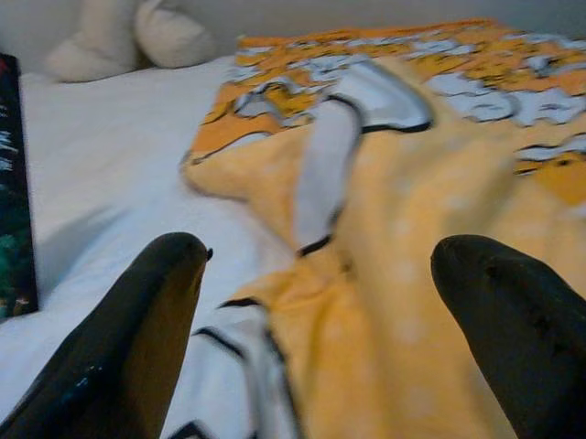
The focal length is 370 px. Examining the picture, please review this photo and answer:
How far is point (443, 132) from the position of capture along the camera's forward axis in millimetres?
204

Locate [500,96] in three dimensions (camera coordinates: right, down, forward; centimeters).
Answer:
(28.3, -16.4, 50.3)

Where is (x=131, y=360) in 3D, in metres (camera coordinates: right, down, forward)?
(-0.026, 0.024, 0.061)

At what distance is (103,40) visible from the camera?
102.6 cm

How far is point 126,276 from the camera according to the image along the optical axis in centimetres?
7.7

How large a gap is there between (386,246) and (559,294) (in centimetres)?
11.6

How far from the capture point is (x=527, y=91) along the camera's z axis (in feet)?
1.65

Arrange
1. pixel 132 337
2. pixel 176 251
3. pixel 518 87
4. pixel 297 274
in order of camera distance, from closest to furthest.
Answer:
1. pixel 132 337
2. pixel 176 251
3. pixel 297 274
4. pixel 518 87

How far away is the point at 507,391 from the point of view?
0.08 m

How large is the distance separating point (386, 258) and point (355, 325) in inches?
1.61

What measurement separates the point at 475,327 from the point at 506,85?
0.57m

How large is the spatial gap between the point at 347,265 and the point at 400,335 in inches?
2.64

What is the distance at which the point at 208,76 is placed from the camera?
895mm

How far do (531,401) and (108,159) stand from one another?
549mm

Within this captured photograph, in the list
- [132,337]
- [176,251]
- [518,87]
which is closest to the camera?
[132,337]

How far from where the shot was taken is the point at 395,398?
6.01 inches

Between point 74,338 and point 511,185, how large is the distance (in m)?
0.20

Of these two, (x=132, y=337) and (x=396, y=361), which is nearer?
(x=132, y=337)

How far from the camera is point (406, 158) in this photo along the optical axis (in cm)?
19.9

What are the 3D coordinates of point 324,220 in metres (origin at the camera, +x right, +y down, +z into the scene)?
(0.021, 0.002, 0.243)

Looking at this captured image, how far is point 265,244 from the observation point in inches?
11.57

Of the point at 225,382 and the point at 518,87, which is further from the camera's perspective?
the point at 518,87
